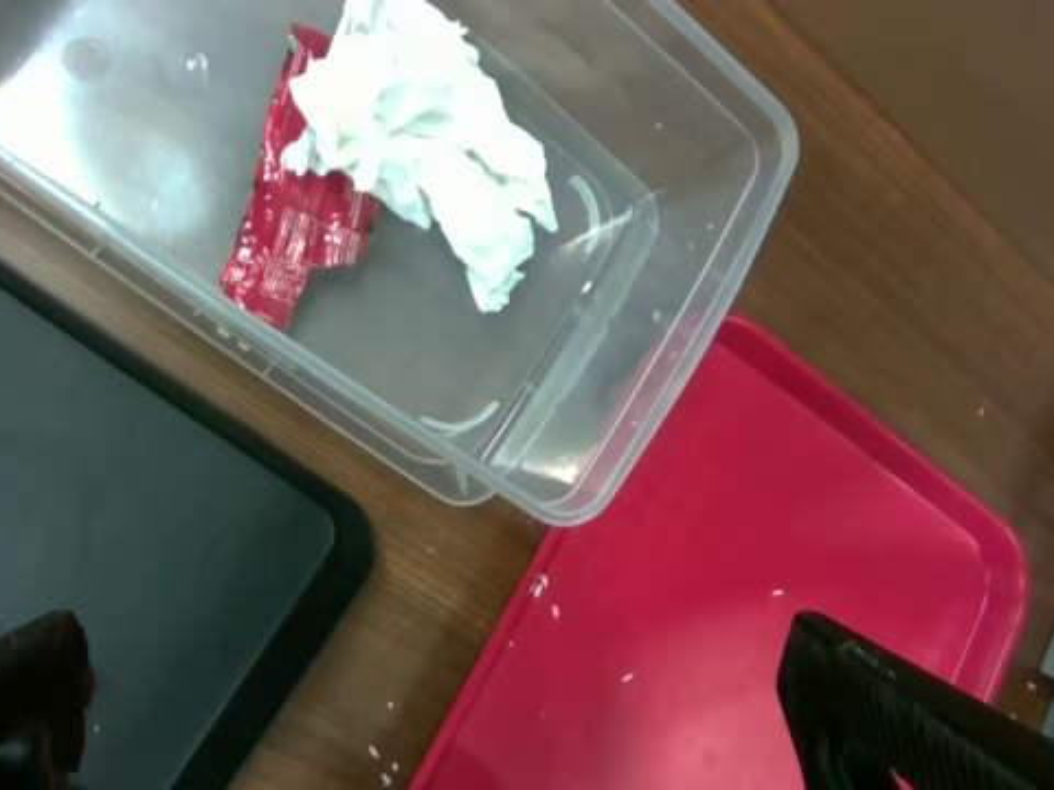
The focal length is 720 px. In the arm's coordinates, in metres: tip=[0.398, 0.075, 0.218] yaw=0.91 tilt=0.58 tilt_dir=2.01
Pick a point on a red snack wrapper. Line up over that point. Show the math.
Red snack wrapper: pixel (310, 216)
Where the gripper would land: (291, 500)
Offset right in the image ≈ 0.004 m
Offset up in the image ≈ 0.120 m
Image right, in the arm's axes = (cos(yaw), sin(yaw)) = (cos(0.91), sin(0.91)) = (0.614, 0.790)
Image up, in the arm's axes = (-sin(yaw), cos(yaw)) = (-0.790, 0.614)
Move = offset right × image right + offset up × image up = 0.004 × (0.614, 0.790) + 0.120 × (-0.790, 0.614) = (-0.092, 0.077) m
Target = tip + move = (0.398, 0.075) + (-0.092, 0.077) = (0.306, 0.152) m
Distance to move = √((-0.092)² + 0.077²) = 0.120 m
Lined up before moving (within 0.02 m)? 0.120 ≥ 0.02, so no
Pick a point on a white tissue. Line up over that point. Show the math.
White tissue: pixel (398, 97)
Where the gripper would land: (291, 500)
Offset right in the image ≈ 0.037 m
Offset up in the image ≈ 0.166 m
Image right, in the arm's axes = (cos(yaw), sin(yaw)) = (cos(0.91), sin(0.91)) = (0.614, 0.790)
Image up, in the arm's axes = (-sin(yaw), cos(yaw)) = (-0.790, 0.614)
Move = offset right × image right + offset up × image up = 0.037 × (0.614, 0.790) + 0.166 × (-0.790, 0.614) = (-0.108, 0.131) m
Target = tip + move = (0.398, 0.075) + (-0.108, 0.131) = (0.290, 0.206) m
Distance to move = √((-0.108)² + 0.131²) = 0.170 m
Lined up before moving (within 0.02 m)? 0.170 ≥ 0.02, so no
